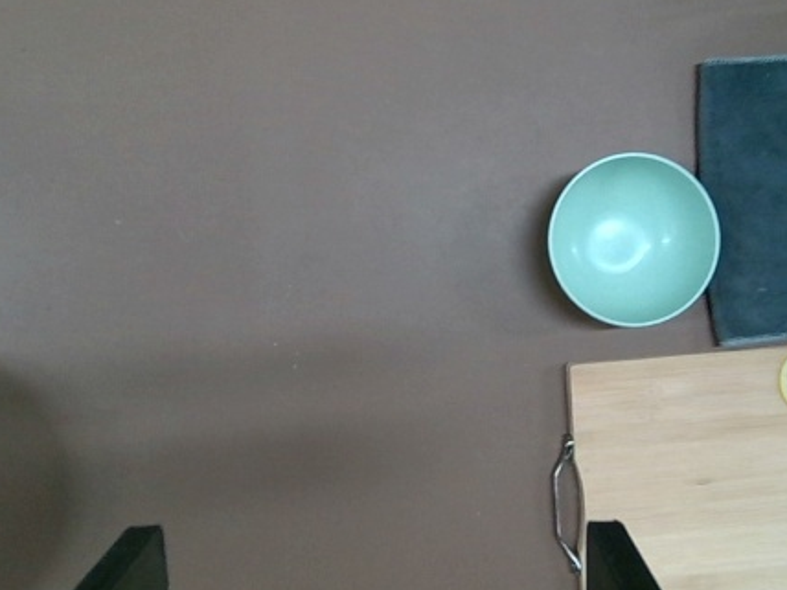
**Need depth of the wooden cutting board from the camera. In mm, please. Number only.**
591

**Need depth of the mint green bowl from the camera. In mm, please. Number only.**
584

**Could you tell me the width of the mint green bowl? In mm, please. Number only.**
132

**Please compute the straight-line distance between the mint green bowl at column 635, row 225 and the wooden cutting board at column 734, row 487. In mm, please. Number only.**
235

